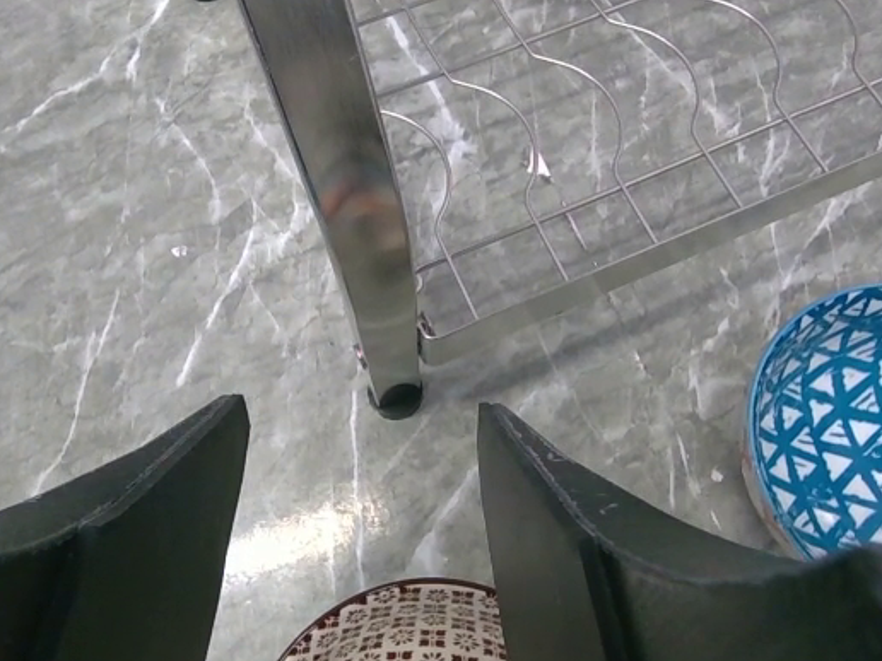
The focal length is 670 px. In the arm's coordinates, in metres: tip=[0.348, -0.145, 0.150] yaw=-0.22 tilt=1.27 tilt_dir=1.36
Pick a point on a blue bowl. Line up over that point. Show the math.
Blue bowl: pixel (840, 472)
Where the gripper would land: (389, 505)
Error right in the image ≈ 0.177 m
Error up in the image ≈ 0.012 m
Image right, in the arm's axes = (cos(yaw), sin(yaw)) = (cos(-0.22), sin(-0.22)) = (0.976, -0.218)
Image up, in the arm's axes = (-sin(yaw), cos(yaw)) = (0.218, 0.976)
Move = error right × image right + error up × image up = 0.177 × (0.976, -0.218) + 0.012 × (0.218, 0.976) = (0.175, -0.027) m
Goal = tip + move = (0.348, -0.145) + (0.175, -0.027) = (0.523, -0.172) m
Distance to move = √(0.175² + (-0.027)²) = 0.177 m
Lined up to begin with (within 0.02 m)? 0.177 ≥ 0.02, so no
